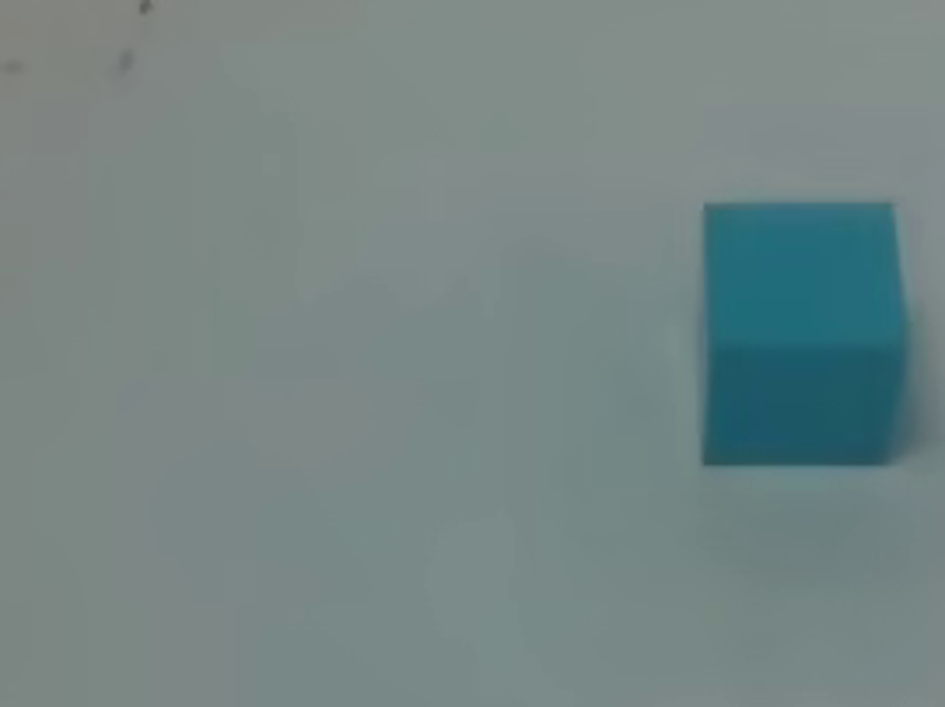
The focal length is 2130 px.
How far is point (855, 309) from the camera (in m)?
0.429
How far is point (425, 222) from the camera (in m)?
0.492
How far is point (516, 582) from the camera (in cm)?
42.8
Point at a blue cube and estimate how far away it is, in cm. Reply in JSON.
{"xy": [803, 274], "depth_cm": 43.4}
